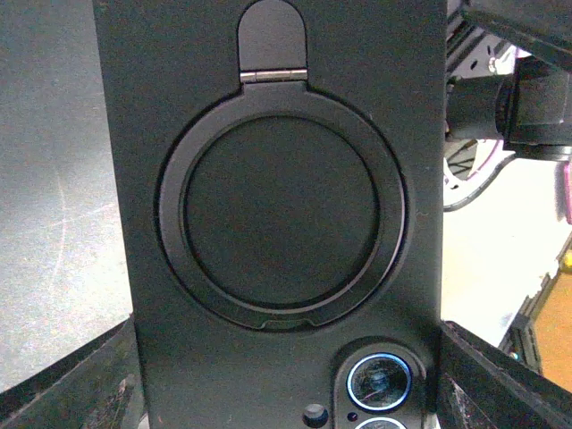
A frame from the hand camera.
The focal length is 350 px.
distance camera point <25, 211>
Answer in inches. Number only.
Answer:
7.3
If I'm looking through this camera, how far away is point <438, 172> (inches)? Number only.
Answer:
3.2
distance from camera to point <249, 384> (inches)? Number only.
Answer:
3.5
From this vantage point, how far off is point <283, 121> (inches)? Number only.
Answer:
3.0
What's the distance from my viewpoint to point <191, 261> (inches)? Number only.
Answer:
3.2
